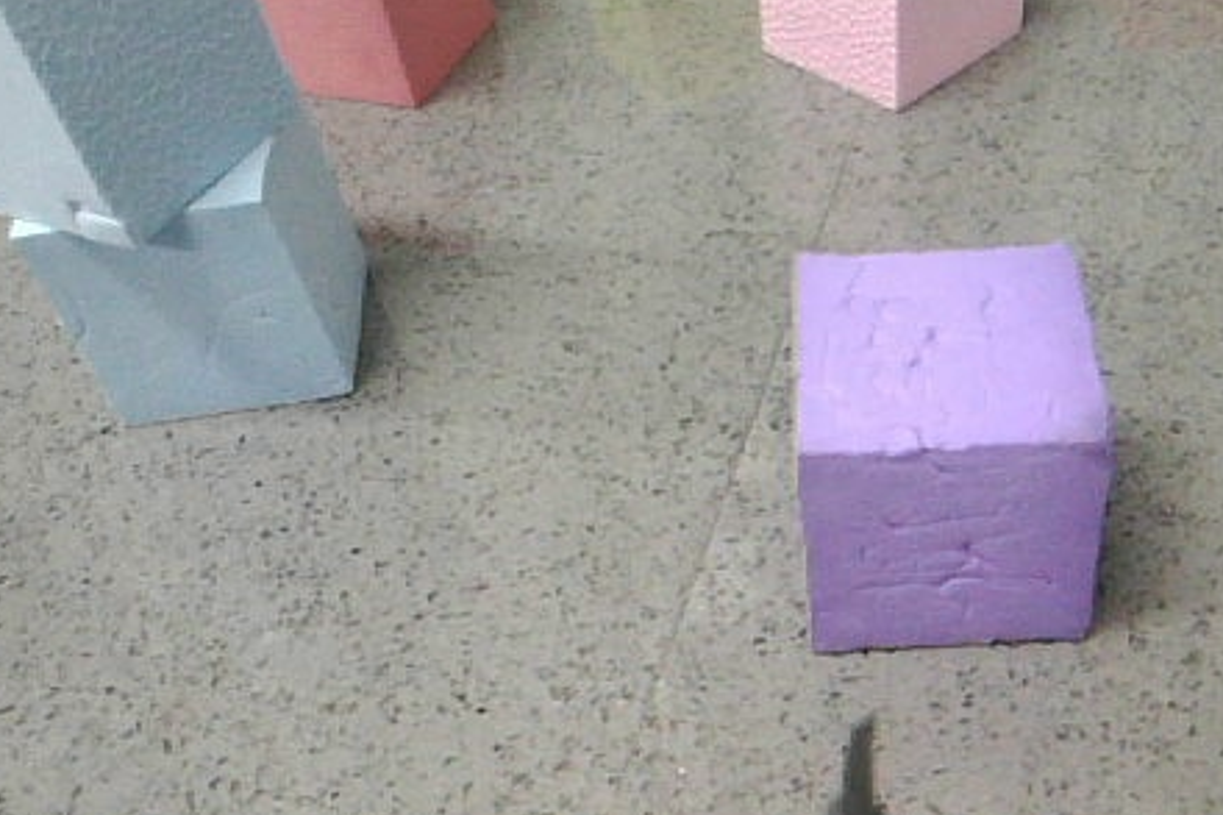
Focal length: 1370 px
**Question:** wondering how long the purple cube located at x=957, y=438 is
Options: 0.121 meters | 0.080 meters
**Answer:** 0.080 meters

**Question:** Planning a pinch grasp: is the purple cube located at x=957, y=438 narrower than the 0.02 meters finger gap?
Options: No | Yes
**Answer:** No

